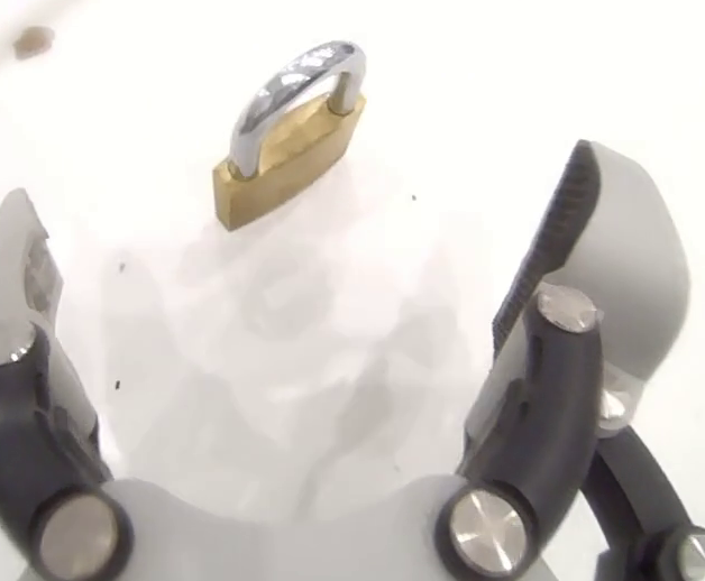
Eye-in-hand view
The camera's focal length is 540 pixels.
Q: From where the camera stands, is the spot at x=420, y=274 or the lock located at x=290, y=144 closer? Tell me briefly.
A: The lock located at x=290, y=144 sits closer.
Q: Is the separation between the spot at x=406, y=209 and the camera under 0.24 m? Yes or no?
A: yes
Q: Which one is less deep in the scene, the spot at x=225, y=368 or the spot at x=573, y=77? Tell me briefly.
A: The spot at x=225, y=368 sits closer.
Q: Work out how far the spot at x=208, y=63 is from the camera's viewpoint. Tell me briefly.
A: Roughly 0.169 m from the viewpoint.
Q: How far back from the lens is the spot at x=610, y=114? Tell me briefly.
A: It's about 0.198 m away.
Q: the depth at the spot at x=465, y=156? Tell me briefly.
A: Depth: 0.182 m.
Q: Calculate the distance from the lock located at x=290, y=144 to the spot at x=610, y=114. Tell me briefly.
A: Somewhere around 0.127 m.
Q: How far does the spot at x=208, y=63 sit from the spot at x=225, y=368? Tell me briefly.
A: Just about 0.099 m.
